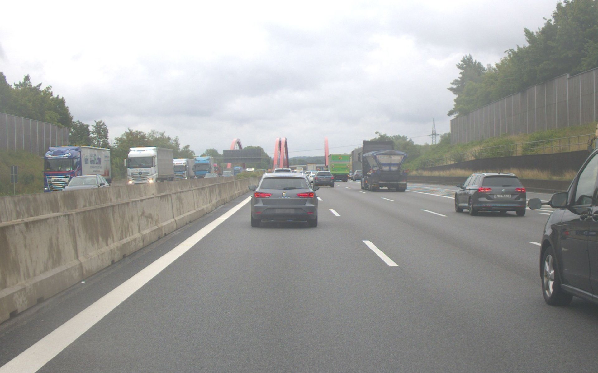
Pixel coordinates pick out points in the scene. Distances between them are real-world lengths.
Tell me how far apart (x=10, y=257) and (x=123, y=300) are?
1.87 meters

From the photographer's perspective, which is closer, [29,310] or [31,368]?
[31,368]

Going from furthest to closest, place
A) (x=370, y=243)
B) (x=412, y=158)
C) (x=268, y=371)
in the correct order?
(x=412, y=158), (x=370, y=243), (x=268, y=371)

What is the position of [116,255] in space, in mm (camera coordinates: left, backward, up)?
(2757, -16341, -1114)

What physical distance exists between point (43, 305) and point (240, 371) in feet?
14.6

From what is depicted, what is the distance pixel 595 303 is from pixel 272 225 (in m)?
18.0

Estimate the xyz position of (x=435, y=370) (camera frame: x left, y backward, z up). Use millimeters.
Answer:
(-1054, -8100, -1416)

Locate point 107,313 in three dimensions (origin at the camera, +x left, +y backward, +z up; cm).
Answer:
(197, -1107, -135)

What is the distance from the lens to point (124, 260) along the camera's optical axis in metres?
16.8

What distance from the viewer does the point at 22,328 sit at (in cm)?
1023

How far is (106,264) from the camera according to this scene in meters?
15.3

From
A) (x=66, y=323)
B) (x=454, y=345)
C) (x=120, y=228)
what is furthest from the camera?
(x=120, y=228)

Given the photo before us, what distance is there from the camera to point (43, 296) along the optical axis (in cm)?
1150

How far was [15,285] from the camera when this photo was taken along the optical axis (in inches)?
418

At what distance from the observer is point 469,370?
8215 millimetres

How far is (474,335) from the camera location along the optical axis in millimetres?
9887

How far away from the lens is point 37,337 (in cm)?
955

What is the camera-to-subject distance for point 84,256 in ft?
46.6

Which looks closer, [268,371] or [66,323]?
[268,371]

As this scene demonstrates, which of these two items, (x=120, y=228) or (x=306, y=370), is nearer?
(x=306, y=370)

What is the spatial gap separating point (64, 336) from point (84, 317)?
3.87 feet

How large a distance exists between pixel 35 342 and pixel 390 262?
8958mm

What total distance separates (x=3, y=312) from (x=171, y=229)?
13347mm
